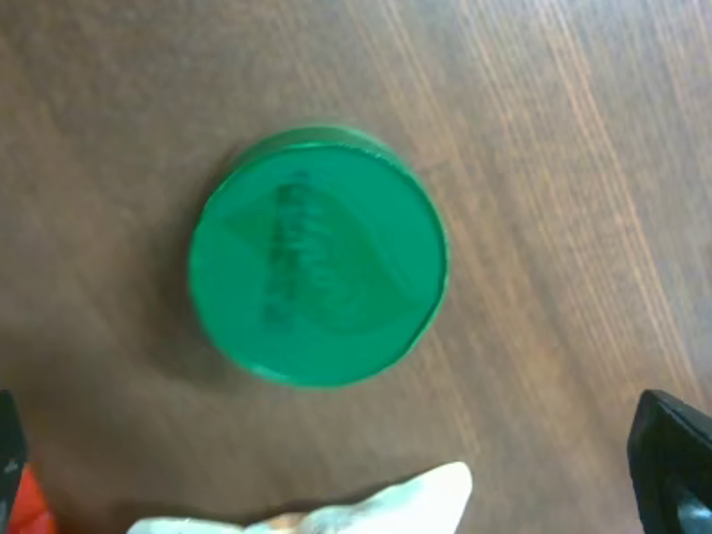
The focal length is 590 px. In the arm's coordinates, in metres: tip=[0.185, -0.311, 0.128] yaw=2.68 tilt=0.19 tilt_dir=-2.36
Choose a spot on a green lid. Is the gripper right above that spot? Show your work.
Green lid: pixel (319, 257)
Where the gripper would land: (318, 290)
Error right in the image ≈ 0.000 m
Error up in the image ≈ 0.009 m
Image right, in the arm's axes = (cos(yaw), sin(yaw)) = (cos(2.68), sin(2.68)) = (-0.895, 0.445)
Image up, in the arm's axes = (-sin(yaw), cos(yaw)) = (-0.445, -0.895)
Move = error right × image right + error up × image up = 0.000 × (-0.895, 0.445) + 0.009 × (-0.445, -0.895) = (-0.004, -0.008) m
Target = tip + move = (0.185, -0.311) + (-0.004, -0.008) = (0.181, -0.319) m
Length of the move = √((-0.004)² + (-0.008)²) = 0.009 m
Lined up (within 0.02 m)? 0.009 < 0.02, so yes
